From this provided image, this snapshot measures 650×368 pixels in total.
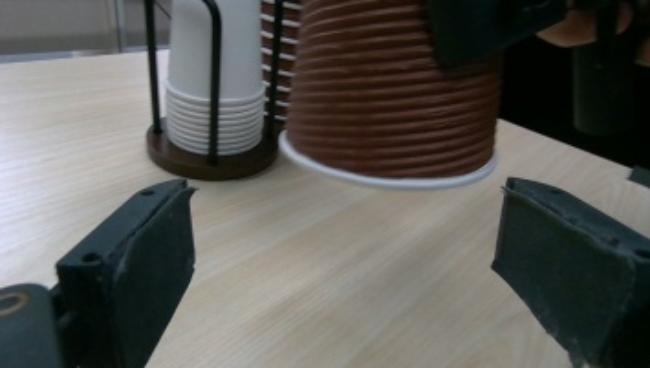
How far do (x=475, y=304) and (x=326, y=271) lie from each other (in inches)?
3.34

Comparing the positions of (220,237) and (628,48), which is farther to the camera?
(220,237)

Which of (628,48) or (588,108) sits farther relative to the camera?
(588,108)

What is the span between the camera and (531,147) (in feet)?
1.397

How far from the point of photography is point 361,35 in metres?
0.120

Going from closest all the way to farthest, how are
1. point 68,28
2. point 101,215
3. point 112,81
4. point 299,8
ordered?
point 101,215 → point 299,8 → point 112,81 → point 68,28

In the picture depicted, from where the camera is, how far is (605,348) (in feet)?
0.237

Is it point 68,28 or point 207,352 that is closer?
point 207,352

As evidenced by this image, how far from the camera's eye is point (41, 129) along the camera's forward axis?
31.8 cm

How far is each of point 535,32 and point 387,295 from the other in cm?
15.3

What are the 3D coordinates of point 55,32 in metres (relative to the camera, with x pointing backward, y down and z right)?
(-1.414, -0.561, -0.994)

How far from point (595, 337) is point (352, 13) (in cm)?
10.0

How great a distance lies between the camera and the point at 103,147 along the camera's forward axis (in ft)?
1.006

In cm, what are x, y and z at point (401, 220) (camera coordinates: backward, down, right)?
(-28.4, 2.6, 5.4)

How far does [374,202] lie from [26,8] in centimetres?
160.7

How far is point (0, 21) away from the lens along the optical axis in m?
1.287

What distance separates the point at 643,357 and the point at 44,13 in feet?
5.866

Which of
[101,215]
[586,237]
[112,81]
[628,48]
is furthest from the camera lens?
[112,81]

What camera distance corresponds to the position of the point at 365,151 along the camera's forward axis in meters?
0.129

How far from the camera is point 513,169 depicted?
1.233ft

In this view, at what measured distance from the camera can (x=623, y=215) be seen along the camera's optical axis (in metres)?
0.331

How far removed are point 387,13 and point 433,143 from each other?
4.2 cm

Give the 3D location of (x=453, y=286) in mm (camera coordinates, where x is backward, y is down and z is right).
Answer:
(-236, 60, 75)
